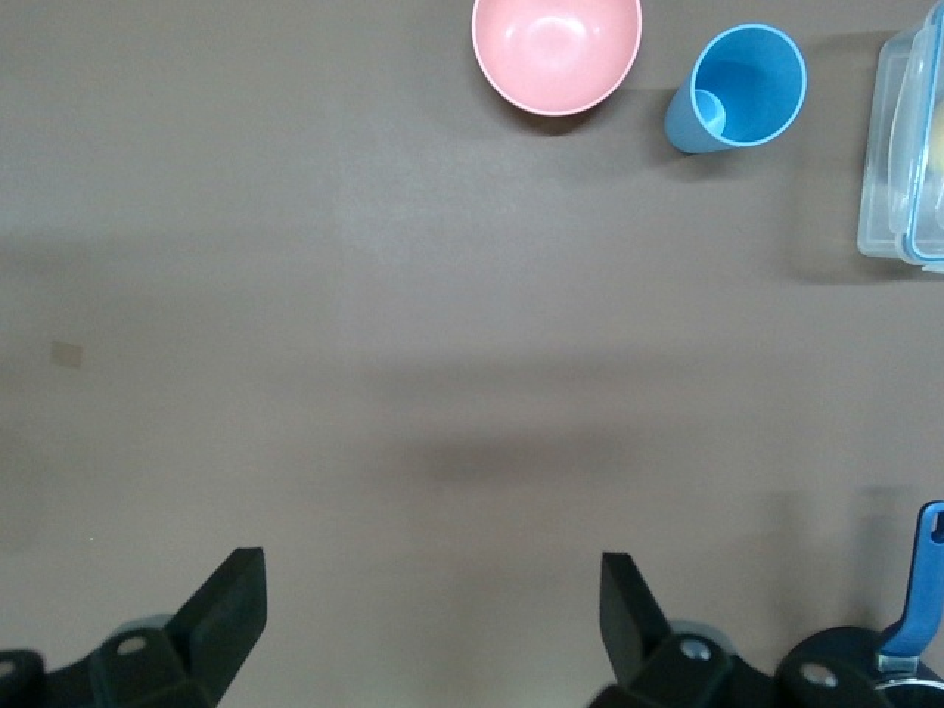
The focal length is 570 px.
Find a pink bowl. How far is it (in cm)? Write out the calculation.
Location: (555, 55)
Opposite edges: (477, 57), (634, 57)
Size in the image = 634 - 477 = 157 px
True size ~ 12.7 cm
Distance from the camera = focal length * true size / size in the image = 570 * 12.7 / 157 = 46.1 cm
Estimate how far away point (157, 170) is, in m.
0.525
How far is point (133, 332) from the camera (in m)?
0.550
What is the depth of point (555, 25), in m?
0.485
